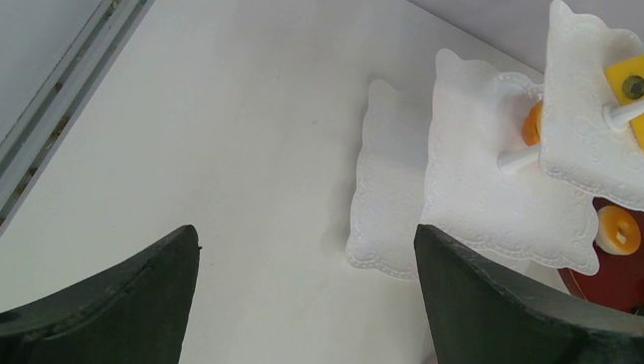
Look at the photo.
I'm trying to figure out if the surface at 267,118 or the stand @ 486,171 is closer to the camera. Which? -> The stand @ 486,171
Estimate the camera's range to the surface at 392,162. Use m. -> 0.543 metres
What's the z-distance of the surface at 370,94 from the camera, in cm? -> 56.8 centimetres
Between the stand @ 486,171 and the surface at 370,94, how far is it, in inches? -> 7.9 inches
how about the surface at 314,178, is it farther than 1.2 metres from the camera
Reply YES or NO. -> NO
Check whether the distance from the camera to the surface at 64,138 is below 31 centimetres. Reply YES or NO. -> NO
